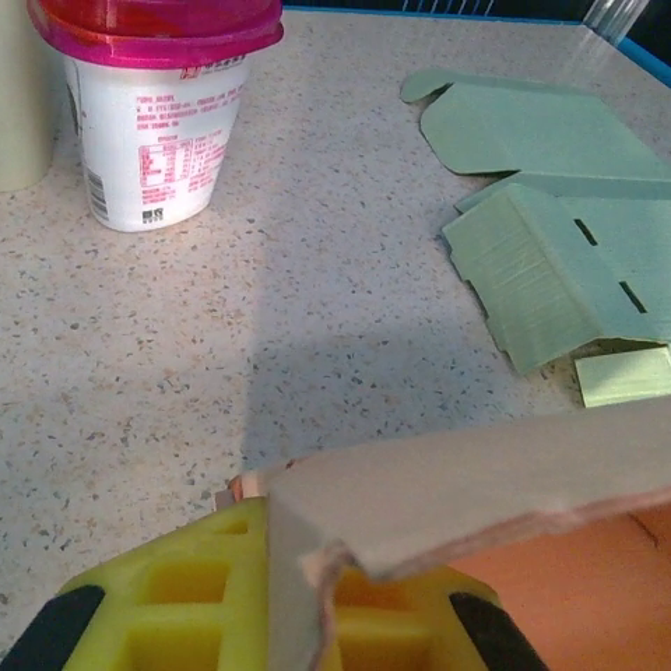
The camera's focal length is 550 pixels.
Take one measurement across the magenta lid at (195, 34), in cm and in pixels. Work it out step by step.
True span ≈ 9.1 cm
Opposite edges: (39, 34), (281, 34)
Span in pixels = 281 − 39 = 242 px
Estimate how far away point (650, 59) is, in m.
0.61
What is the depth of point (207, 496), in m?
0.19
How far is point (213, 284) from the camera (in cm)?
25.6
